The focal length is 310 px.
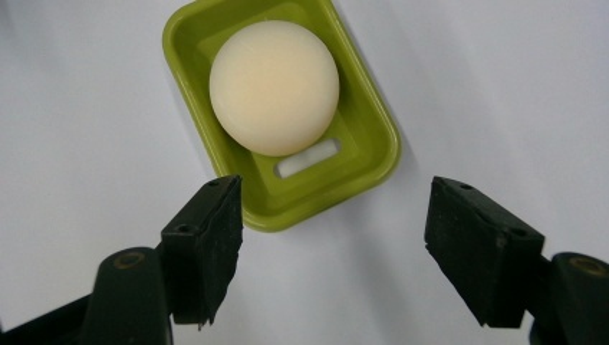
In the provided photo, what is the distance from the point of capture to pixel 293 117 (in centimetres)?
14.7

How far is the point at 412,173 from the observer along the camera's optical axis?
19.1 cm

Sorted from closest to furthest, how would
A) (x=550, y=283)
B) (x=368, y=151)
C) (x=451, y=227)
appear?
(x=550, y=283)
(x=451, y=227)
(x=368, y=151)

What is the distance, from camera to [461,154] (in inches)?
7.54

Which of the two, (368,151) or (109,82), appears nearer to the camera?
(368,151)

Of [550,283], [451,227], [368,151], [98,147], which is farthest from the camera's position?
[98,147]

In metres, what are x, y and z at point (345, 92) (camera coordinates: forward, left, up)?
(0.178, -0.024, 0.045)

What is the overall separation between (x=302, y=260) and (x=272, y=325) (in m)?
0.042

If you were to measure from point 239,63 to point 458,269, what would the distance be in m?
0.127

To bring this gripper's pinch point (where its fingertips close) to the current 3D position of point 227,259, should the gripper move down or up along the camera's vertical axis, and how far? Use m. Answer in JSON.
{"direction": "down", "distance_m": 0.017}

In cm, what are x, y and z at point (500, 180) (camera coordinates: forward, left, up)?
(18.9, -12.0, -0.5)

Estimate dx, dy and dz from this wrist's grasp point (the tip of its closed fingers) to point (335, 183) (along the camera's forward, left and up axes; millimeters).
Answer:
(54, -8, 1)

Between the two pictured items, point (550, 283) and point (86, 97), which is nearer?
point (550, 283)

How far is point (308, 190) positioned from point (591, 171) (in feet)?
0.565

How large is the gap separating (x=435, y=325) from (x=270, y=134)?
146mm

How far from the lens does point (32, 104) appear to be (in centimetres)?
20.5

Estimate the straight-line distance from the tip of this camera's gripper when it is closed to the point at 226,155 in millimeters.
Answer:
70

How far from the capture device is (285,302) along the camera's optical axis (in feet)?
0.610

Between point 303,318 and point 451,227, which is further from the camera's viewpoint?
point 303,318

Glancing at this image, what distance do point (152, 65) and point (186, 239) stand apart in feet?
0.588

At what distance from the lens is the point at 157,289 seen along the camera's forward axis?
0.057 m

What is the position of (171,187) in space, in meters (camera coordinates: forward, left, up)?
(0.196, 0.083, -0.010)

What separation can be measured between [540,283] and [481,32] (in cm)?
18.7

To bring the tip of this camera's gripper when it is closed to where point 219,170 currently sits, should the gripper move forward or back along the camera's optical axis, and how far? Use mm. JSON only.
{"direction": "forward", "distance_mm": 46}

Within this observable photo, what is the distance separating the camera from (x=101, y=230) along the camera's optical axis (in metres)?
0.194

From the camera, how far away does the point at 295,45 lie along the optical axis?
151 millimetres

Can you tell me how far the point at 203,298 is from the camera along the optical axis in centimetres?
7.0
